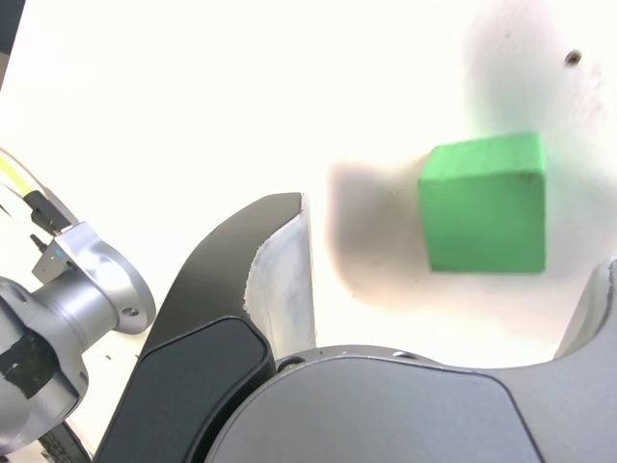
* **sensor-to-green cube at (x=487, y=203) distance (inches):** 5.0
* **farther from camera (point (x=78, y=336) vs point (x=162, y=370)):** point (x=78, y=336)
* **point (x=86, y=302) range from camera (inches):** 12.0
* **closest to lens, point (x=55, y=435) or point (x=120, y=382):** point (x=120, y=382)
* **point (x=479, y=258) camera range (inches):** 5.4
